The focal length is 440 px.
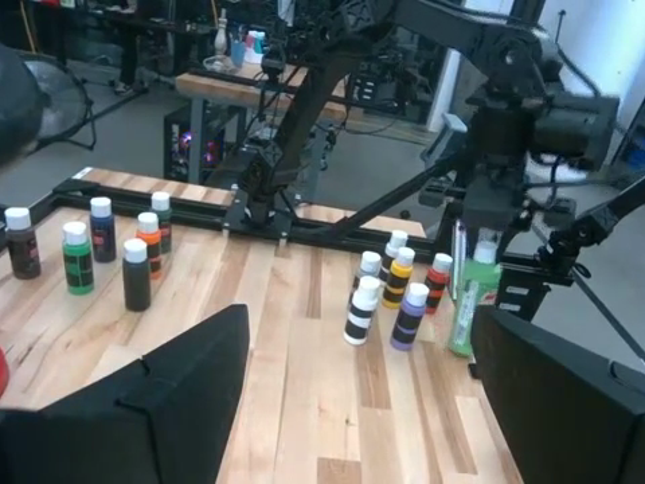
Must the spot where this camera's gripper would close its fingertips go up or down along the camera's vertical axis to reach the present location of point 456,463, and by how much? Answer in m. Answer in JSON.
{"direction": "down", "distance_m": 0.224}

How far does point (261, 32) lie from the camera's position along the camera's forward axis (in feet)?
8.599

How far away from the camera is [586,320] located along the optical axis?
89.84 inches

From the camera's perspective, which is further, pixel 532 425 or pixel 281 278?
pixel 281 278

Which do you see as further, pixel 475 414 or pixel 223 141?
pixel 223 141

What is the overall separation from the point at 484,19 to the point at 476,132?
0.121 meters

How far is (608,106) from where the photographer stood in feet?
1.370

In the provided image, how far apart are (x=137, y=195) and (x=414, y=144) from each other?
411.3 cm

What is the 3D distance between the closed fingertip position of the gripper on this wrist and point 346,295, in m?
0.616

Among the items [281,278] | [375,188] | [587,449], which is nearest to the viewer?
[587,449]

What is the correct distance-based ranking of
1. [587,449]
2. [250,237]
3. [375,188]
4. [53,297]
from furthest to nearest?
[375,188]
[250,237]
[53,297]
[587,449]

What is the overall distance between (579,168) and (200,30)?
4542 millimetres

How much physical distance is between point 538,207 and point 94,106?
14.624 ft

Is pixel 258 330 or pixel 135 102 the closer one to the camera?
pixel 258 330

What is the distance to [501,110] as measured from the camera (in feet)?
1.539

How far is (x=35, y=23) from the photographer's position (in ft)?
13.147

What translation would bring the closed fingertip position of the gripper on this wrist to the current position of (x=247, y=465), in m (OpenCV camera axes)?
(-0.087, 0.204, 0.324)

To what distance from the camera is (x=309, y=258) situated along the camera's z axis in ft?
2.632

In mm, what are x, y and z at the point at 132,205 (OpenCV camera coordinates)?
(-361, -70, 834)

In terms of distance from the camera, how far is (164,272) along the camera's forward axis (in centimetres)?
69.0

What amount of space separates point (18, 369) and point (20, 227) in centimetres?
19.9

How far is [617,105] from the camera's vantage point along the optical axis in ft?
1.374

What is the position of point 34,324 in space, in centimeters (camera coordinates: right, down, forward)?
(-36.1, 10.4, 54.7)

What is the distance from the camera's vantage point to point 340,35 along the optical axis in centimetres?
59.1

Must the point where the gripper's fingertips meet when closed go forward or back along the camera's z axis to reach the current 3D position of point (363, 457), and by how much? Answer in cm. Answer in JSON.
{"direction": "forward", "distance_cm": 35.3}

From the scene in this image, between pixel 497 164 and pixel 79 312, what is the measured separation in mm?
559

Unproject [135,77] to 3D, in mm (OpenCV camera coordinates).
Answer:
(-1954, -1720, 4582)
